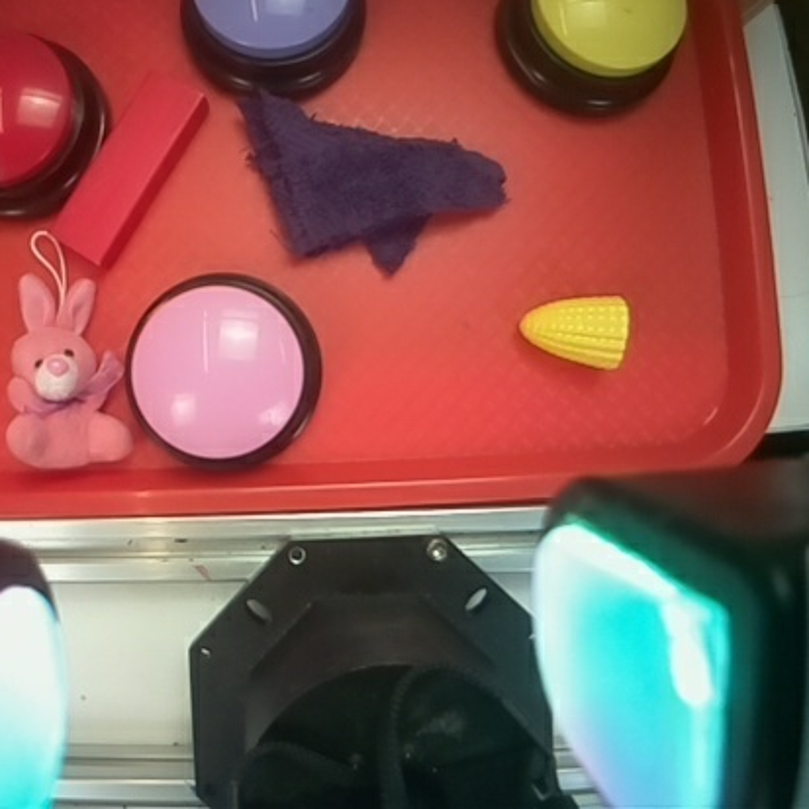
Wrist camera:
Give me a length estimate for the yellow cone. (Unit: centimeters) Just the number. 4
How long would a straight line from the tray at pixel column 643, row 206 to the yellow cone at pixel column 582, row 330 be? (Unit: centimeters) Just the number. 8
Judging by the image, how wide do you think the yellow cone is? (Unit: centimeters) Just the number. 3
